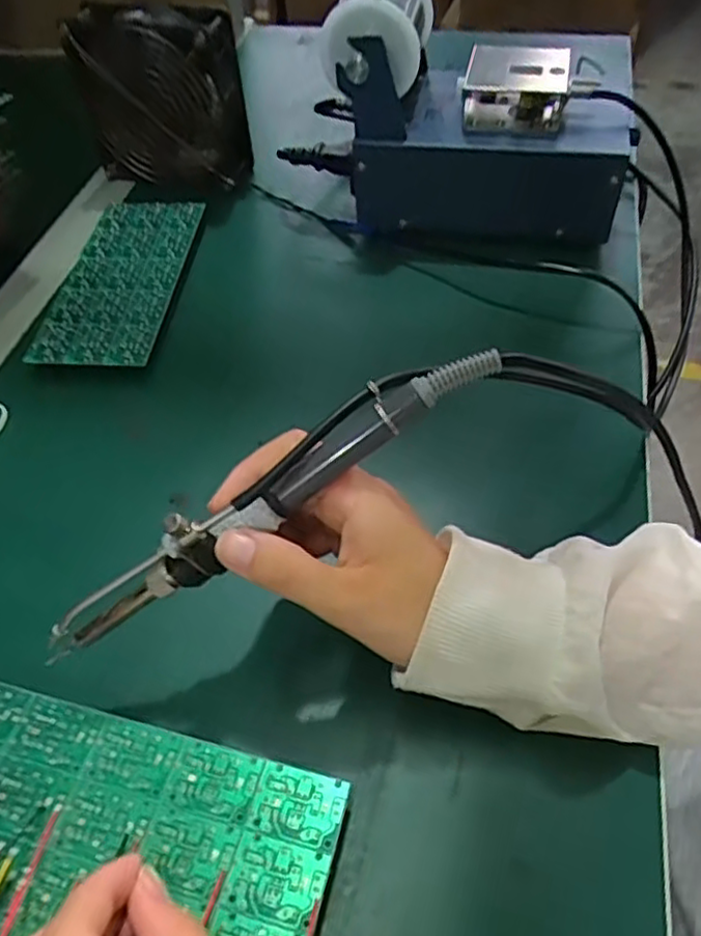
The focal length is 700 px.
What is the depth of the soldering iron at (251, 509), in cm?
26.2
